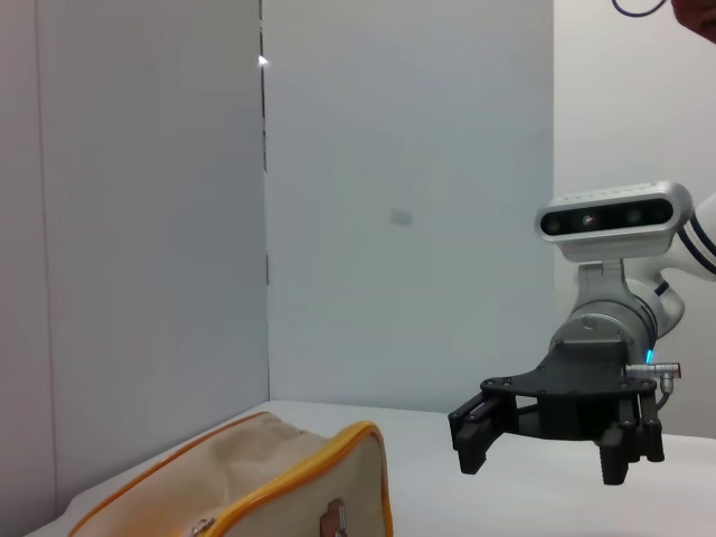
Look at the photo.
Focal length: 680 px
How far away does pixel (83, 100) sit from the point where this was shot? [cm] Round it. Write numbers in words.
Sixty-eight centimetres

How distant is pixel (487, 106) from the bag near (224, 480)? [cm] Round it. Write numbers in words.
Sixty-eight centimetres

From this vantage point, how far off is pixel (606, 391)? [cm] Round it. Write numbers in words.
Thirty-five centimetres

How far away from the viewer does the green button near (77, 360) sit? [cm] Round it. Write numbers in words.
No green button visible

